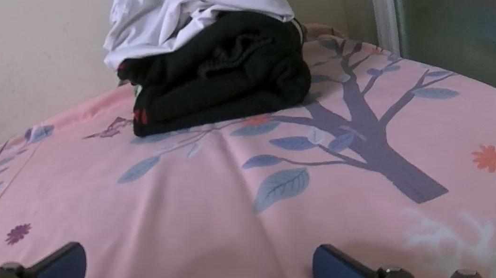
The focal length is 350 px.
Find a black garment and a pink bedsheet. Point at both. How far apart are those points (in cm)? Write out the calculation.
Black garment: pixel (244, 66), depth ~ 28.0 cm
Pink bedsheet: pixel (420, 168), depth ~ 17.8 cm
Gap in the image plane ~ 12.5 cm
Depth gap = 28.0 - 17.8 = 10.2 cm
Straight-line distance = sqrt(gap in the image plane**2 + depth gap**2) = sqrt(12.5**2 + 10.2**2) = 16.1 cm
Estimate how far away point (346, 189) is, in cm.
18.3
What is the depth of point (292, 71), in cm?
28.1
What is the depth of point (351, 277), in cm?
9.7
